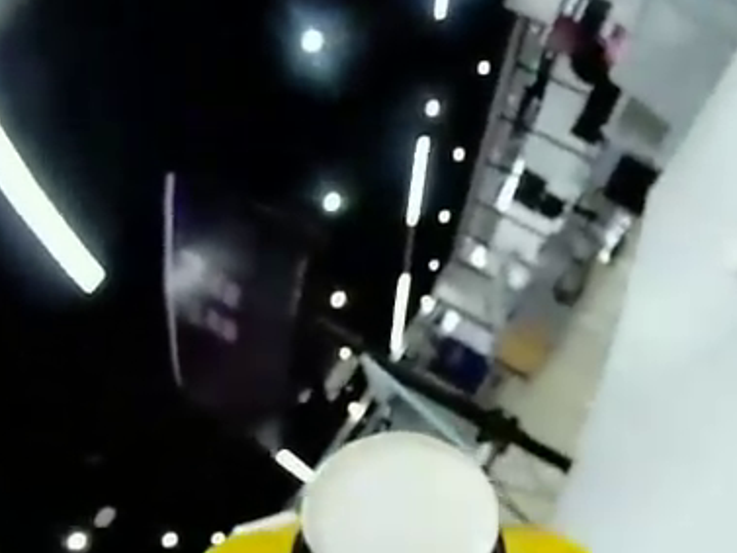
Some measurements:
Query: how far the spot at [438, 290] from the spot at [118, 276]
In feet, please.
Result: Approximately 14 ft.
Query: What is the direct line distance between the spot at [552, 383] and the spot at [67, 235] (feet)?
Result: Approximately 15 ft.
Query: What's the camera's distance to the spot at [438, 290] (feet)?
Result: Approximately 19 ft.
Query: Work out how far the spot at [458, 249] is from the camera's viewpoint. In feet, please.
Result: Approximately 18 ft.
Query: So how far away from us is the spot at [118, 276] in this picture (feet)?
Result: Approximately 8 ft.
